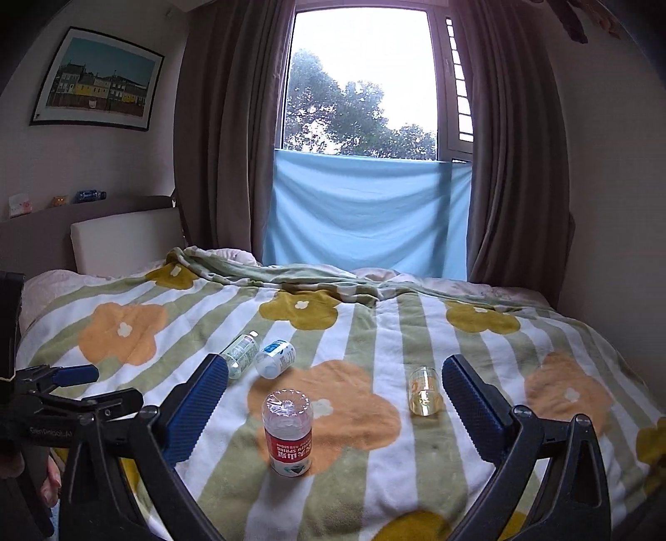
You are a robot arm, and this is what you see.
- Say the depth of the red label at <290, 451>. Roughly is fine. Don't use digits.
- twenty-five centimetres
- Which of these is closer to the viewer: the blue-labelled cup at <276, 359> or the headboard at <121, 241>?
- the blue-labelled cup
- what is distance of the spot at pixel <350, 71> to the camera
Roughly is fine. Don't use digits.
- one hundred four centimetres
- How much is the distance from the blue-labelled cup at <276, 359> to the headboard at <121, 241>? Roughly is fine. Don't use digits.
- eighty-eight centimetres
- What's the camera's distance to the flowered blanket at <375, 479>? Roughly is fine. Don't use digits.
- twenty-six centimetres
- For this image, is the green-labelled cup at <242, 355> less than 30 centimetres away from the camera?
- no
